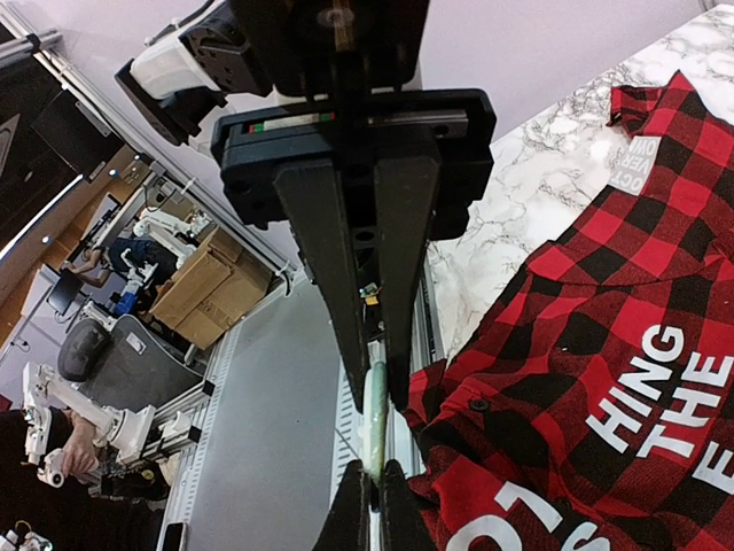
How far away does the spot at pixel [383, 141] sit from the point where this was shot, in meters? 0.117 m.
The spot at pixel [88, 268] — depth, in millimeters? 2867 mm.
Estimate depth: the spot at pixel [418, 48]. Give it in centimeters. 7.6 cm.
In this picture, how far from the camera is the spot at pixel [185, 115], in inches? 15.0 in.
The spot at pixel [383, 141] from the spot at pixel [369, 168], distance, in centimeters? 0.9 cm.
